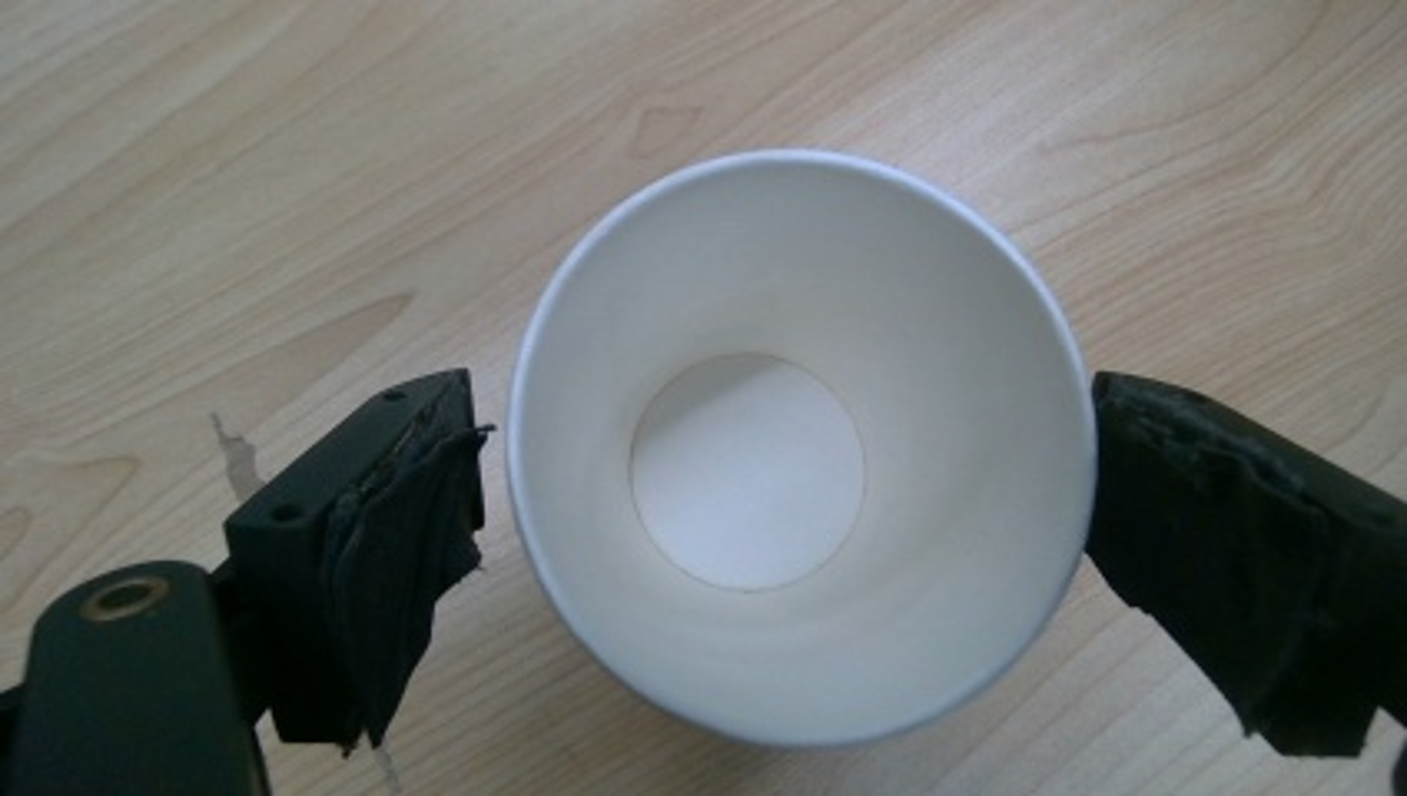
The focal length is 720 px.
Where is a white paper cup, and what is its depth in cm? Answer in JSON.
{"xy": [804, 419], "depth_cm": 16.3}
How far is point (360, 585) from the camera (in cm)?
6.6
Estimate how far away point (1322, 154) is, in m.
0.18
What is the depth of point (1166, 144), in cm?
18.3
